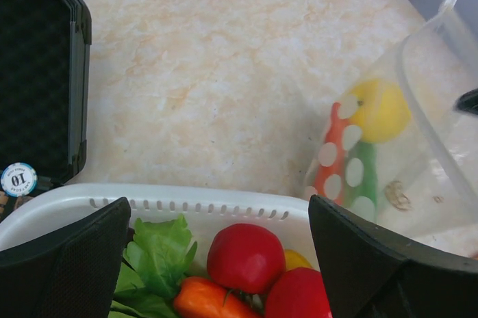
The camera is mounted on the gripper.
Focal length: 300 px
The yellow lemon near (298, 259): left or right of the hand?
right
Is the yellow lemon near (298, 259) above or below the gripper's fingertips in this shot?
below
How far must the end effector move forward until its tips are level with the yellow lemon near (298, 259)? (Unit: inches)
about 1.9 in
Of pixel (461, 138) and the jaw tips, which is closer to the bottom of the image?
the jaw tips
